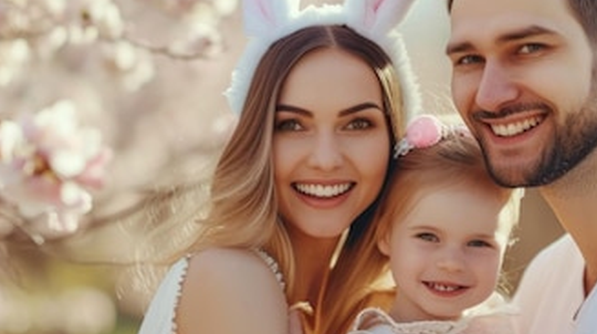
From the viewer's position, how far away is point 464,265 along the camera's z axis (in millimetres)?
2508

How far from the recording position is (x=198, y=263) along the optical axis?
2499 millimetres

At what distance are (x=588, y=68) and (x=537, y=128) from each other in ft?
0.43

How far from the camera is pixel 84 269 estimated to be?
6978 mm

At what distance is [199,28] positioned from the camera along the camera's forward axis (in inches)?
175

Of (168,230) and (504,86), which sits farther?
(168,230)

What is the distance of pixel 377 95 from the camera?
2.58 meters

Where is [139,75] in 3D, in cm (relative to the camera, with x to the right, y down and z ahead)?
(-52, -30, 483)

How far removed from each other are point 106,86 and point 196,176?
3.46 m

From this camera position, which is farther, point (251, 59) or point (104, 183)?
point (251, 59)

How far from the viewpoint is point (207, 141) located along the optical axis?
16.1ft

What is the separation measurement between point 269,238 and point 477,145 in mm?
409

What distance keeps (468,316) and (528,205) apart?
360cm

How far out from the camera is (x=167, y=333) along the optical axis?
99.5 inches

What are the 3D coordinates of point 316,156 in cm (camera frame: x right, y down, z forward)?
(3, -2, 250)

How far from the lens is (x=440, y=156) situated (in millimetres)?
2554

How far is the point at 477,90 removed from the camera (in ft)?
7.78

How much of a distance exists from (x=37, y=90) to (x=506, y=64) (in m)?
4.26

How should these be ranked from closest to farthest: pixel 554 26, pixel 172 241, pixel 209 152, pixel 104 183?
pixel 104 183 < pixel 554 26 < pixel 172 241 < pixel 209 152

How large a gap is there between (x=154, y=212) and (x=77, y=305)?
388cm

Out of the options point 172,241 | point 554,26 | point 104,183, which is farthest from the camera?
point 172,241

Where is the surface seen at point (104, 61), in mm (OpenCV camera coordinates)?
(-632, -347, 4786)

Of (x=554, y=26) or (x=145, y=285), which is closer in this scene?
(x=554, y=26)
